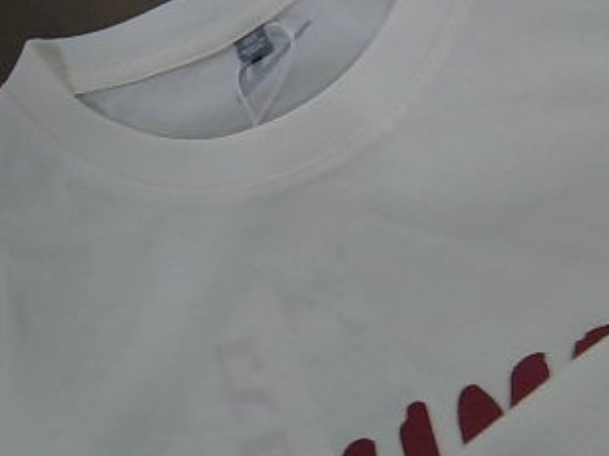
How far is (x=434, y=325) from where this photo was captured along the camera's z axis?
33.7cm

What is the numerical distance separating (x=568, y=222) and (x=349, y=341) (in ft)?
0.28

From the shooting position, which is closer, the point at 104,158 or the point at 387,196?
the point at 387,196

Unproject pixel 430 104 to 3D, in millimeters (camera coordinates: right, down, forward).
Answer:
(46, -45, 346)

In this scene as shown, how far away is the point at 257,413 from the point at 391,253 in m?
0.08

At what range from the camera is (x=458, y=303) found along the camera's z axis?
336 mm

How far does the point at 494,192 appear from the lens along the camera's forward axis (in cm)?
33.8

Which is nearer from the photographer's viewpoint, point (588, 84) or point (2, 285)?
point (588, 84)

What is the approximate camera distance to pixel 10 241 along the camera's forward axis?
14.81 inches

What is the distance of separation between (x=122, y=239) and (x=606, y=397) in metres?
0.20

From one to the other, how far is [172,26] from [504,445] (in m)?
0.22

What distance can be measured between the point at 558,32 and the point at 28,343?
23.5 centimetres

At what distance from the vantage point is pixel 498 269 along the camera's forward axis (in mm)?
335

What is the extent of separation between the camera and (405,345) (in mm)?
339

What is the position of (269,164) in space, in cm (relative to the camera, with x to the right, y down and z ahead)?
(-1.4, -2.5, 35.6)

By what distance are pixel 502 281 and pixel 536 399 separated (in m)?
0.11

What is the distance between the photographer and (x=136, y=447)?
1.167ft

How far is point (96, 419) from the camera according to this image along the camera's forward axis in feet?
1.18

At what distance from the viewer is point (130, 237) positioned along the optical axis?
1.198 ft

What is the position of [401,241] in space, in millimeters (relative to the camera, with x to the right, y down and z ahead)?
(35, 5, 343)
